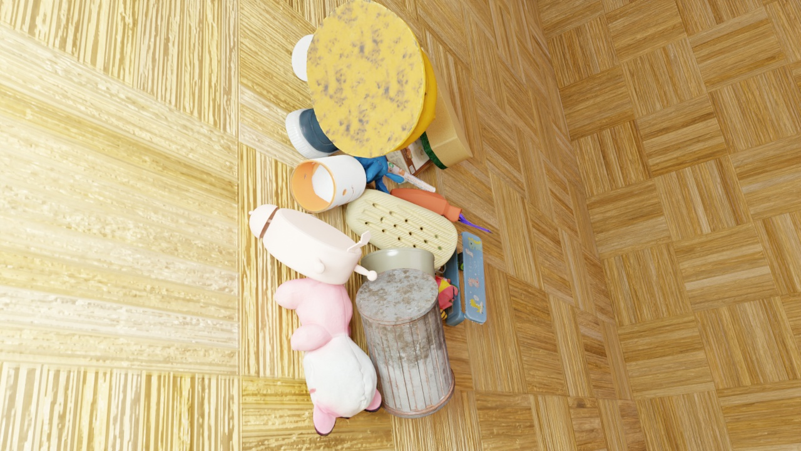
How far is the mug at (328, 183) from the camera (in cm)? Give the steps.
Edge pixels: (290, 183), (366, 183)
Real span parallel to the image plane ~ 12.2 cm
Span in the image = 366 - 290 = 76 px
Focal length ~ 570 px
Distance = focal length * real span / span in the image = 570 * 12.2 / 76 = 91.5 cm
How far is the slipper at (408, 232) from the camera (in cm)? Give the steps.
Edge pixels: (345, 206), (455, 249)
Real span parallel to the image plane ~ 22.1 cm
Span in the image = sqrt((455 - 345)**2 + (249 - 206)**2) = 118 px
Distance = focal length * real span / span in the image = 570 * 22.1 / 118 = 106.8 cm
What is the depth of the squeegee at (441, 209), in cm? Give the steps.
Edge pixels: (393, 189), (490, 232)
Real span parallel to the image plane ~ 22.0 cm
Span in the image = sqrt((490 - 393)**2 + (232 - 189)**2) = 106 px
Distance = focal length * real span / span in the image = 570 * 22.0 / 106 = 118.3 cm
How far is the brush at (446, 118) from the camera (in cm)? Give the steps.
Edge pixels: (432, 65), (465, 160)
Real span parallel to the image plane ~ 23.0 cm
Span in the image = sqrt((465 - 432)**2 + (160 - 65)**2) = 101 px
Distance = focal length * real span / span in the image = 570 * 23.0 / 101 = 129.8 cm
